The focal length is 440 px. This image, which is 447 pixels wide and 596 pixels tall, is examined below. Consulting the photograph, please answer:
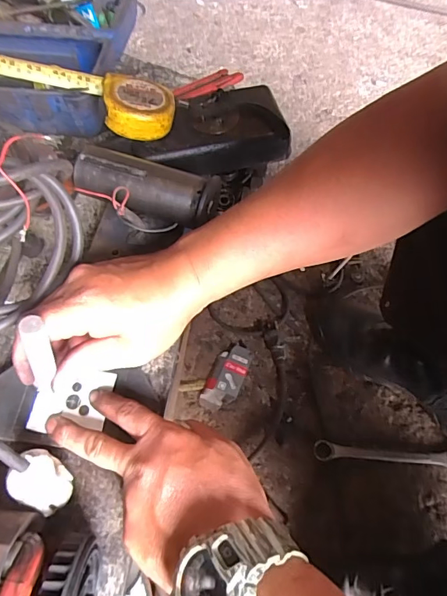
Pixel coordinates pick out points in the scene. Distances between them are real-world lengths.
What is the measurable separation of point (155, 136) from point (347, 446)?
499mm

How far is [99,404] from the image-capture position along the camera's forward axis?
1.157 ft

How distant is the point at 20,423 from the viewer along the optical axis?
351 mm

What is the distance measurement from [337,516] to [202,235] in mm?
486

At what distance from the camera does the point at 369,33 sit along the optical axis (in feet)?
3.583

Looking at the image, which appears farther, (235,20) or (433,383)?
(235,20)

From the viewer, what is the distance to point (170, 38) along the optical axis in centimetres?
107.5

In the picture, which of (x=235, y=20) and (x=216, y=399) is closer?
(x=216, y=399)

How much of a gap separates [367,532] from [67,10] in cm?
77.9

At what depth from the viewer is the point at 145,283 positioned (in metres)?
0.300

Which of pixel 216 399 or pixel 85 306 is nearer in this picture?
pixel 85 306

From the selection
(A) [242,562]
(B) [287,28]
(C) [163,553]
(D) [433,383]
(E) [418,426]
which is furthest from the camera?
(B) [287,28]

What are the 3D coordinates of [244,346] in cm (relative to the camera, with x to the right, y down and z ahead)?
(3.4, 7.8, 73.2)

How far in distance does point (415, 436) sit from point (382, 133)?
0.518 metres

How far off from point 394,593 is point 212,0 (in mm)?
1329

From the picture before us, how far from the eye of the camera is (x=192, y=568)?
0.831ft

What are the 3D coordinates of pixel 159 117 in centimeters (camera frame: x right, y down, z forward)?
(-6.6, -18.5, 43.2)

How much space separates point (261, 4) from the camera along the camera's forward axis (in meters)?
1.150

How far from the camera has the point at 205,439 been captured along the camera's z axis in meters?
0.316

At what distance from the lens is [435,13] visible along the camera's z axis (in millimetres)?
1123

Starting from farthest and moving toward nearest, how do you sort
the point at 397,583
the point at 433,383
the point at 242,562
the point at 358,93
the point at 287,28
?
the point at 287,28 → the point at 358,93 → the point at 433,383 → the point at 397,583 → the point at 242,562

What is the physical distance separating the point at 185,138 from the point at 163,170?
0.346 feet

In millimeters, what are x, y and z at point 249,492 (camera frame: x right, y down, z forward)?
(16, 124, 293)
